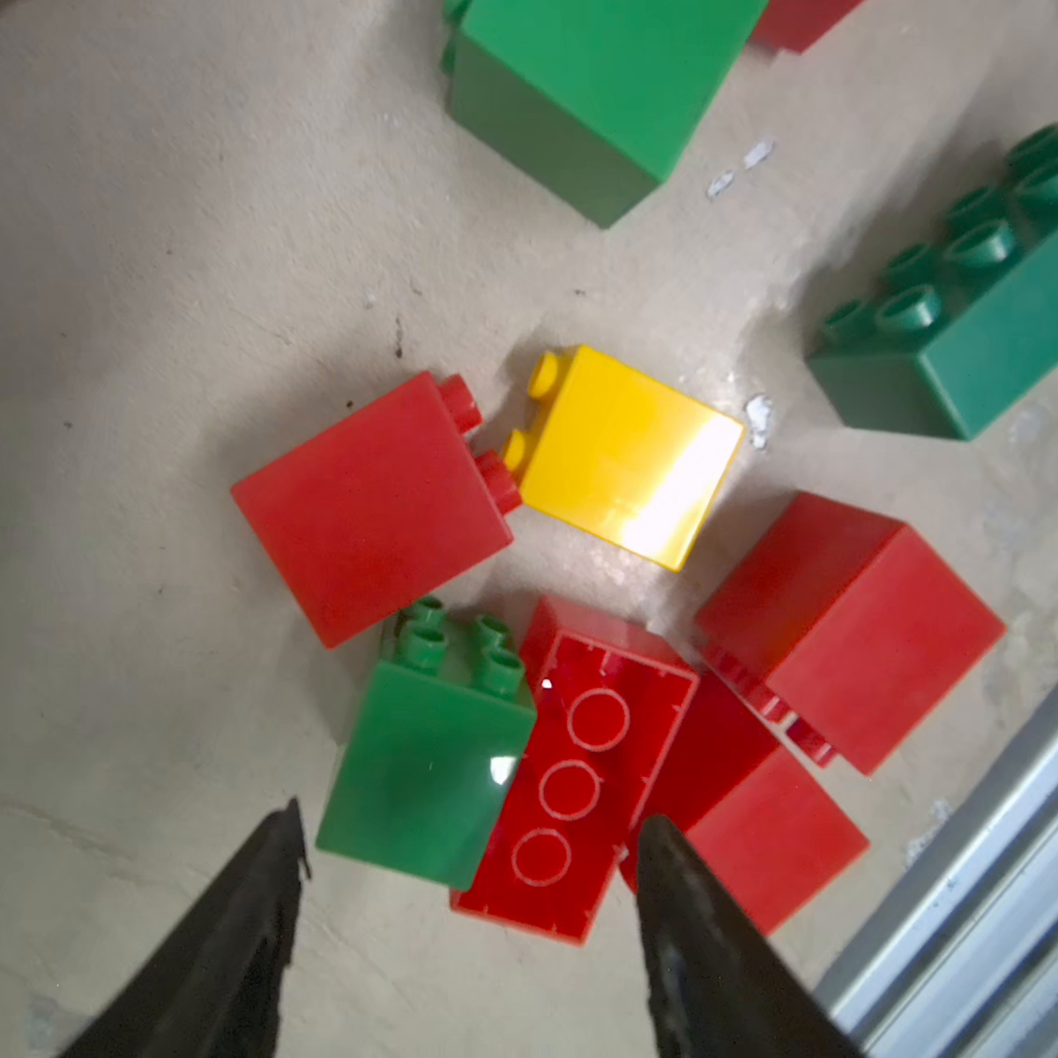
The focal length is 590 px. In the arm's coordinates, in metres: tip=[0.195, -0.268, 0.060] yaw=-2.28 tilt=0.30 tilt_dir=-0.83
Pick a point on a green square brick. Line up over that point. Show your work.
Green square brick: pixel (428, 770)
Where the gripper would land: (463, 769)
Offset right in the image ≈ -0.007 m
Offset up in the image ≈ 0.001 m
Image right, in the arm's axes = (cos(yaw), sin(yaw)) = (cos(-2.28), sin(-2.28)) = (-0.651, -0.759)
Image up, in the arm's axes = (-sin(yaw), cos(yaw)) = (0.759, -0.651)
Move = offset right × image right + offset up × image up = -0.007 × (-0.651, -0.759) + 0.001 × (0.759, -0.651) = (0.005, 0.005) m
New position = tip + move = (0.195, -0.268) + (0.005, 0.005) = (0.200, -0.263) m
Distance to move = √(0.005² + 0.005²) = 0.007 m
Already lined up (within 0.02 m)? 0.007 < 0.02, so yes
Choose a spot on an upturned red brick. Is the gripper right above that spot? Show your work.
Upturned red brick: pixel (573, 778)
Where the gripper would land: (463, 769)
Offset right in the image ≈ 0.025 m
Offset up in the image ≈ -0.010 m
Image right, in the arm's axes = (cos(yaw), sin(yaw)) = (cos(-2.28), sin(-2.28)) = (-0.651, -0.759)
Image up, in the arm's axes = (-sin(yaw), cos(yaw)) = (0.759, -0.651)
Move = offset right × image right + offset up × image up = 0.025 × (-0.651, -0.759) + (-0.010) × (0.759, -0.651) = (-0.024, -0.012) m
New position = tip + move = (0.195, -0.268) + (-0.024, -0.012) = (0.171, -0.280) m
Distance to move = √((-0.024)² + (-0.012)²) = 0.027 m
Lined up (within 0.02 m)? 0.027 ≥ 0.02, so no
